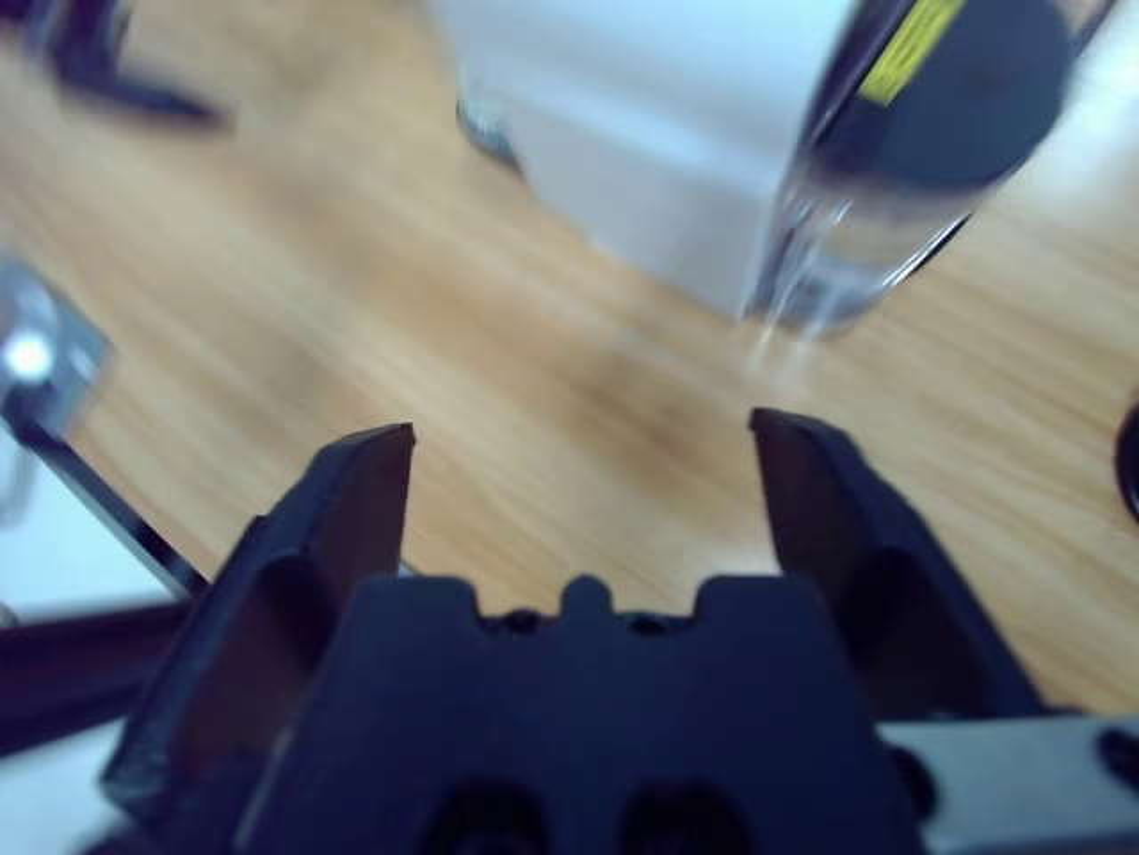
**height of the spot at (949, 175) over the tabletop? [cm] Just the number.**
17.0

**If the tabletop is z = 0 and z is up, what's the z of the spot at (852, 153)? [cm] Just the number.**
16.9

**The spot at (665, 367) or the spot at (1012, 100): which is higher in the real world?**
spot at (1012, 100)

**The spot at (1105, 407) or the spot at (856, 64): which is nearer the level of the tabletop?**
spot at (1105, 407)

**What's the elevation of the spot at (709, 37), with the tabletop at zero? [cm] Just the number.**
19.4

